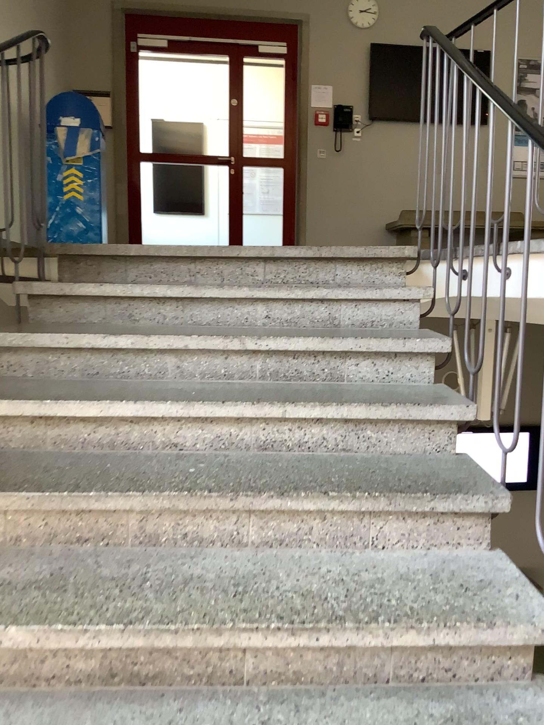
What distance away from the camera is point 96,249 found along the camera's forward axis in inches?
105

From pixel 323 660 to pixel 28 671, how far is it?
0.62m

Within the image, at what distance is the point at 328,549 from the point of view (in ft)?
4.99

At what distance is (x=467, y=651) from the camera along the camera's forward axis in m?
1.27

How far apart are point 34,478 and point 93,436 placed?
0.94 feet

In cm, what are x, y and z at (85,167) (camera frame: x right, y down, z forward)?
(-130, -132, 423)

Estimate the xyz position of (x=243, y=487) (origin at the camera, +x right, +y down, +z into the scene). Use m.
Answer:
(-0.07, 0.34, 1.54)

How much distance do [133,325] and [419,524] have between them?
1305 millimetres

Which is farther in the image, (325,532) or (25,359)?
(25,359)

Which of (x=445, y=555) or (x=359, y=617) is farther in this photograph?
(x=445, y=555)

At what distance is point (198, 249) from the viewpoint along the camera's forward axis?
104 inches

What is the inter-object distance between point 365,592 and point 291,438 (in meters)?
0.58

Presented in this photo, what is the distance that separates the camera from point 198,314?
7.77 ft

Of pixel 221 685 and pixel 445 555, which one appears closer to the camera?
pixel 221 685

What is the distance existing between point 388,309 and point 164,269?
975 mm

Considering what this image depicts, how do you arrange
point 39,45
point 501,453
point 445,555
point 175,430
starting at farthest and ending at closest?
point 39,45
point 175,430
point 501,453
point 445,555

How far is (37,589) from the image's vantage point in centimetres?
133

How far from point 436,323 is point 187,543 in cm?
126

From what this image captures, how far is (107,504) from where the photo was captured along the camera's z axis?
1.52m

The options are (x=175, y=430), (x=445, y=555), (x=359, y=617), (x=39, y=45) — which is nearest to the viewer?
(x=359, y=617)

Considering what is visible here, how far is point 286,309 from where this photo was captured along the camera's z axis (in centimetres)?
240

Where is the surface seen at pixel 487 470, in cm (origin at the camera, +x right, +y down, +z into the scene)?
(58, 31, 162)

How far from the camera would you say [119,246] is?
106 inches
